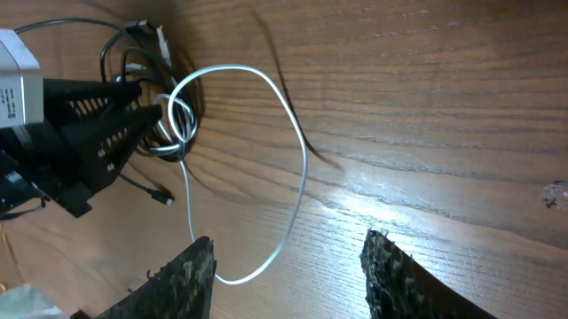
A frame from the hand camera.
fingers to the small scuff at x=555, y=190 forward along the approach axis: 6.0 centimetres
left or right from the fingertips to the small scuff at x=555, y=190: right
